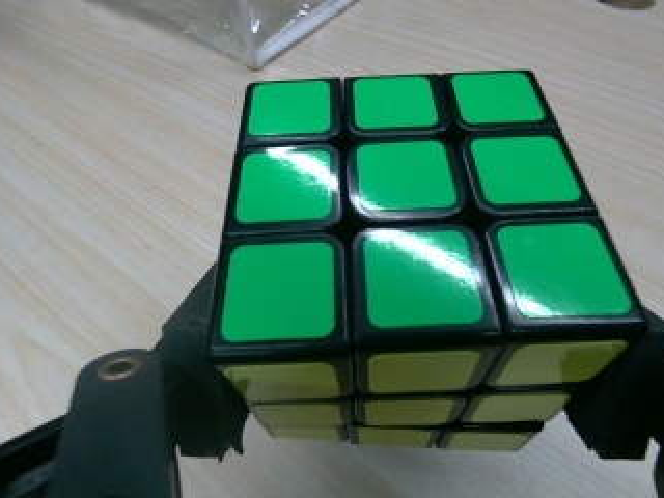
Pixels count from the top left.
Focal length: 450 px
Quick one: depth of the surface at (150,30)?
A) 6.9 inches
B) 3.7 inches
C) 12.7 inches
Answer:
C
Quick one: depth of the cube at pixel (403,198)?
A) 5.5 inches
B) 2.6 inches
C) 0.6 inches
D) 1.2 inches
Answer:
B
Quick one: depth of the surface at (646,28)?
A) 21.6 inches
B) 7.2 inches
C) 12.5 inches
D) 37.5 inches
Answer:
C
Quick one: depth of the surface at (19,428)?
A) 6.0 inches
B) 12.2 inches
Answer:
A
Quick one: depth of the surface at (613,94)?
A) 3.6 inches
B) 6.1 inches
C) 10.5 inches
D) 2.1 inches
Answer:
C
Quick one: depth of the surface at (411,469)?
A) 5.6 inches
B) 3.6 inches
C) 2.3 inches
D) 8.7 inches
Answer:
A
